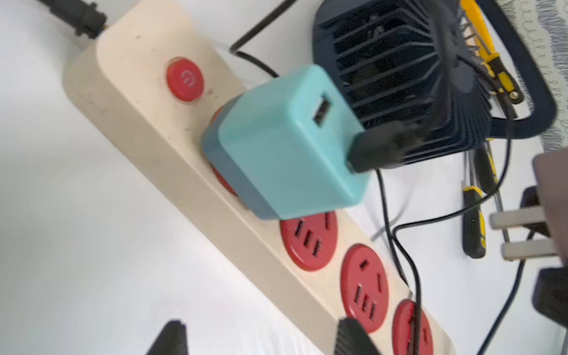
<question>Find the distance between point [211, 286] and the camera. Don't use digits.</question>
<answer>Eighteen centimetres.</answer>
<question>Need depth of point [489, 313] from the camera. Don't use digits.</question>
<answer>Thirty-seven centimetres.</answer>
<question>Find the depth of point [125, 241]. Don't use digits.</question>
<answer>Fifteen centimetres.</answer>
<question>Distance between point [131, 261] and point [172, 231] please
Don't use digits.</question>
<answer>Two centimetres.</answer>
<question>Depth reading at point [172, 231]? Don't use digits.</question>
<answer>Seventeen centimetres.</answer>
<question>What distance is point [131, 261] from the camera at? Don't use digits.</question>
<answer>Fifteen centimetres.</answer>
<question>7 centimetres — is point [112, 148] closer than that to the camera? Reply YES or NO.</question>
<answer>NO.</answer>
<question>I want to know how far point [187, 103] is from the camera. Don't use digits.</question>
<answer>Fifteen centimetres.</answer>
